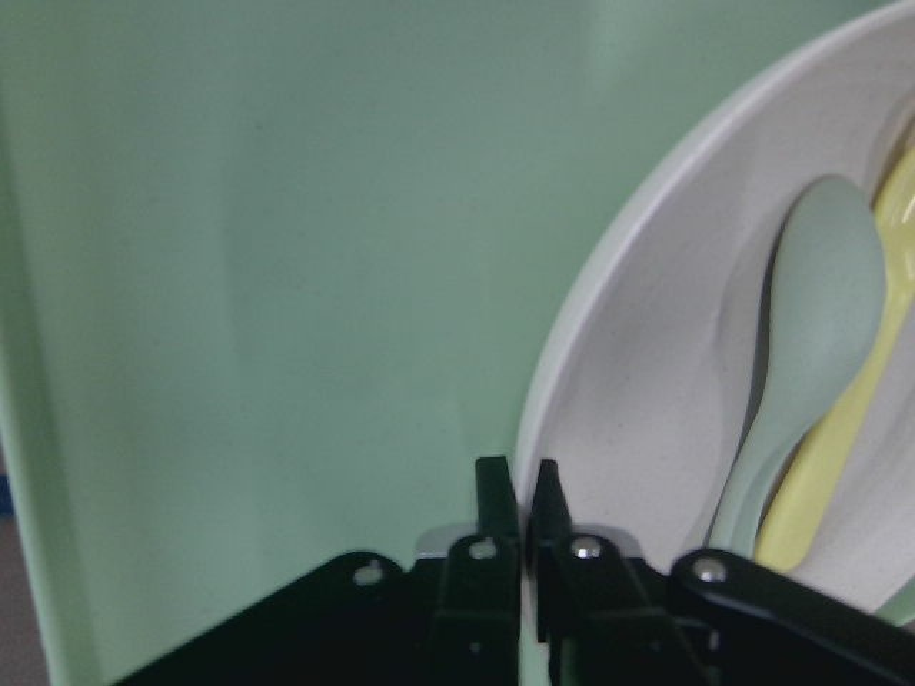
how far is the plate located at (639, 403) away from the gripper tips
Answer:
approx. 41 mm
